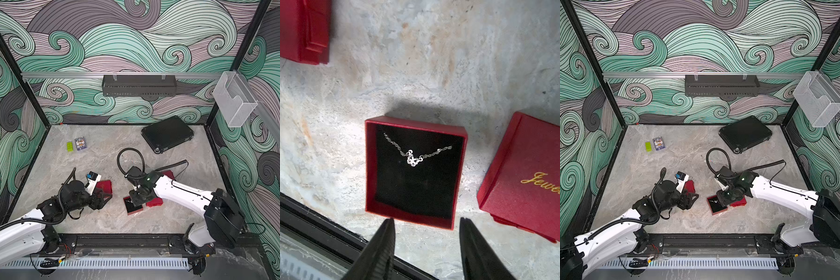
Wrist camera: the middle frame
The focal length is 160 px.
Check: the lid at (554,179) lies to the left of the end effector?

No.

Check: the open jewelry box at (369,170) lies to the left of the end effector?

Yes.

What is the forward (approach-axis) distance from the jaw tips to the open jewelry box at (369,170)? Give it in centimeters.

5.8 cm.

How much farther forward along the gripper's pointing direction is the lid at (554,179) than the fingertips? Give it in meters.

Approx. 0.035 m.

